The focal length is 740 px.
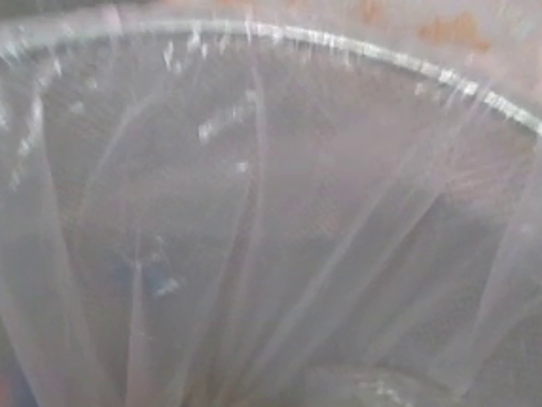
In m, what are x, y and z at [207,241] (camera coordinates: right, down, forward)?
(-0.025, 0.015, 0.290)

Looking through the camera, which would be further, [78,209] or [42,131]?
[78,209]

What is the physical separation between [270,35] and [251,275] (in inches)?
4.53

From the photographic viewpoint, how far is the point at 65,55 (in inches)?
8.49

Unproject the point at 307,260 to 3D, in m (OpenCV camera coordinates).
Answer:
(0.015, 0.023, 0.299)

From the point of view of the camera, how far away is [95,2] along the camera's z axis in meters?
0.663

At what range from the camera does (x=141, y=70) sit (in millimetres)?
228

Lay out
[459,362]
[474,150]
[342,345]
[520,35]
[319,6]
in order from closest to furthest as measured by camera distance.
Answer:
[474,150], [459,362], [342,345], [520,35], [319,6]

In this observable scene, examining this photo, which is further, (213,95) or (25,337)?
(25,337)

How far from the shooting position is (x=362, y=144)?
245 millimetres

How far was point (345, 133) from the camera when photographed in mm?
244

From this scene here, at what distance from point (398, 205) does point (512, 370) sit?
0.212 ft

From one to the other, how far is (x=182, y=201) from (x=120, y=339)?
73 mm

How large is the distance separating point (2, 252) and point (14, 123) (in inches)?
1.87

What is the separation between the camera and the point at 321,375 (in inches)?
13.83

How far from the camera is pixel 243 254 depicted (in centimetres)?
30.1

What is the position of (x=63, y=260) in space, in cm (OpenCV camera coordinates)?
(-7.4, 2.0, 26.0)

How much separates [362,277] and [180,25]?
12.3 centimetres

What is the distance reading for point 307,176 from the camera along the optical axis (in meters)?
0.264

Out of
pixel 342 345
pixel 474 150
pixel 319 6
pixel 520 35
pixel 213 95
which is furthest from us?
pixel 319 6

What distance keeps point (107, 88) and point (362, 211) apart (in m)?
0.099

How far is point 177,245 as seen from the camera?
0.287 meters

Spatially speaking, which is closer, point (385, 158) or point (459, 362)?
point (385, 158)
